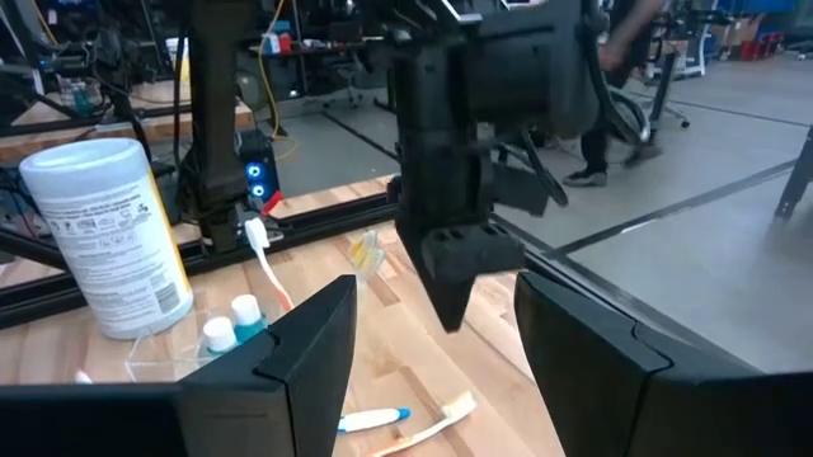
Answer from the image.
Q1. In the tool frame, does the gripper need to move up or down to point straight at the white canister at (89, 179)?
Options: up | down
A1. down

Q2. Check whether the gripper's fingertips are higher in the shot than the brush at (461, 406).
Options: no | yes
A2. yes

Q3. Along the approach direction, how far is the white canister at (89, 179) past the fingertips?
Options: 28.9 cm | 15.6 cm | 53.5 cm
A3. 28.9 cm

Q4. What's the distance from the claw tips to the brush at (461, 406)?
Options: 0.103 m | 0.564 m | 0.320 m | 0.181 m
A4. 0.320 m

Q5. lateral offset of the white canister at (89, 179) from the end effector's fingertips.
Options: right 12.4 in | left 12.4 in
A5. left 12.4 in

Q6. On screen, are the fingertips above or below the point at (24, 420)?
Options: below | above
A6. above

